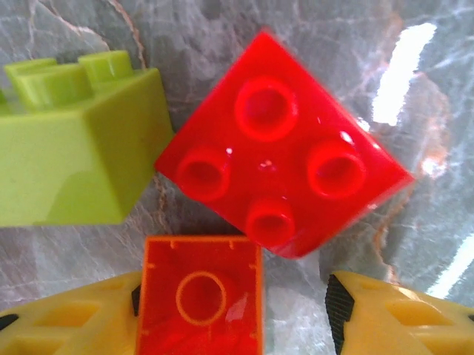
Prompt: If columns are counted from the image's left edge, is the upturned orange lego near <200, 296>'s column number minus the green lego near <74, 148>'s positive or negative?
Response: positive

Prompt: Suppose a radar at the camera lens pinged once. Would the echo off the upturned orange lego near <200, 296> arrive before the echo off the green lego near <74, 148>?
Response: no

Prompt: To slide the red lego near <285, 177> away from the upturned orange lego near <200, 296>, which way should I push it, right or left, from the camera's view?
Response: right

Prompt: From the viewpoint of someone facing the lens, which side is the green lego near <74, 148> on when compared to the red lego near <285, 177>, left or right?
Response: right

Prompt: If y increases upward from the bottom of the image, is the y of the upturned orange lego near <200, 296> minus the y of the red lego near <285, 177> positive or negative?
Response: negative

